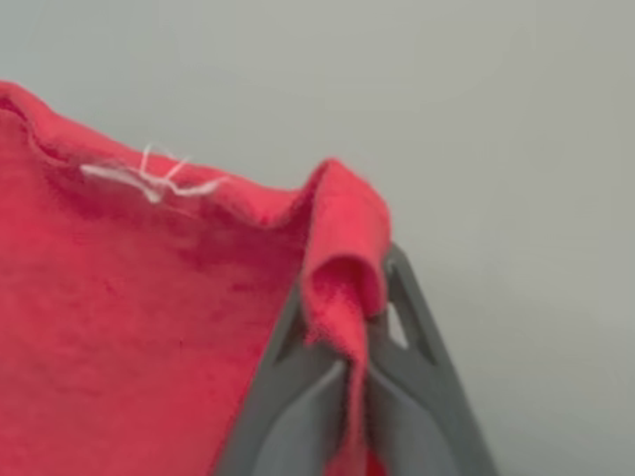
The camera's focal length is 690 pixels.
Q1. Judging from the image, how far is the spot at (464, 31) from the spot at (585, 436)?
Options: 348mm | 229mm
A1. 348mm

Q2. If I'm looking through this camera, how far away is the spot at (551, 92)?
Options: 430mm | 1714mm | 858mm
A2. 430mm

Q3. Distance between the spot at (177, 21) and the spot at (491, 402) please
Options: 423mm | 84mm | 247mm | 144mm
A3. 423mm

Q4. What's the range from the camera to the spot at (479, 131)?
Options: 952mm | 471mm
A4. 471mm

